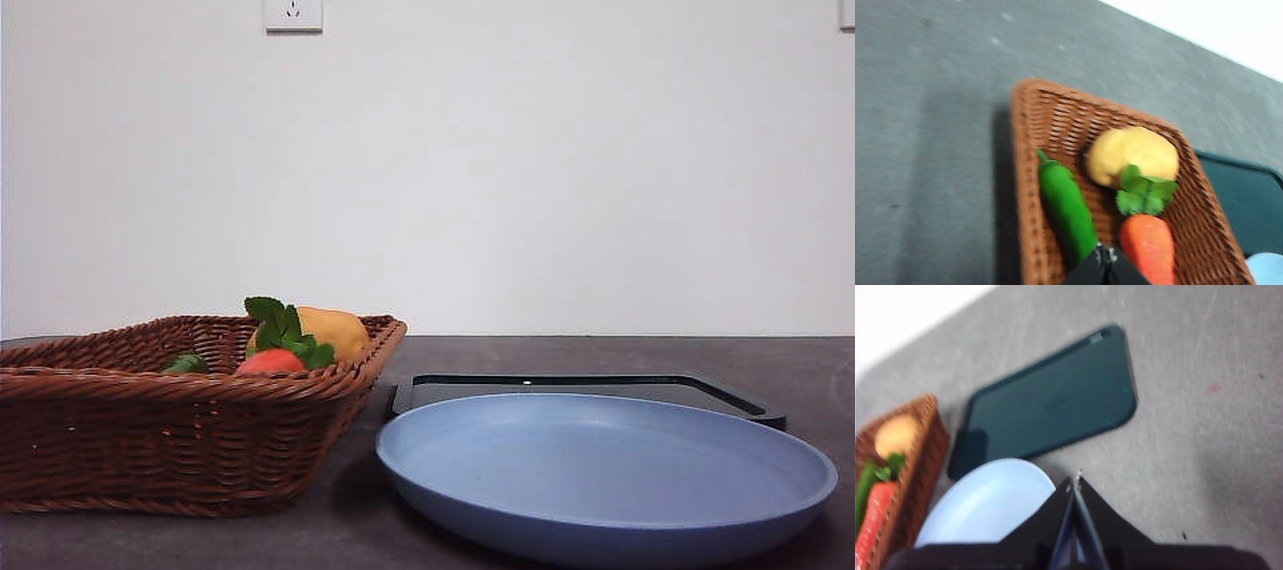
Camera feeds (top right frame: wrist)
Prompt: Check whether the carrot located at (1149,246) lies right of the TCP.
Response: Yes.

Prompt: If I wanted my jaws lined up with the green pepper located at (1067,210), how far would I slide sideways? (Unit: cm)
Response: For the green pepper located at (1067,210): 2.9 cm left.

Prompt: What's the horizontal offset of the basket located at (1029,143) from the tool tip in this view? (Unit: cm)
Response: Close to 5.6 cm left.

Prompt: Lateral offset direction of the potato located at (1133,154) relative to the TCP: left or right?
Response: Right, that's it.

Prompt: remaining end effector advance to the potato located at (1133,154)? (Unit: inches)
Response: That'd be 8.4 in.

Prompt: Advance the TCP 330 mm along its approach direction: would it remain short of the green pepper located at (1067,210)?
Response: No.

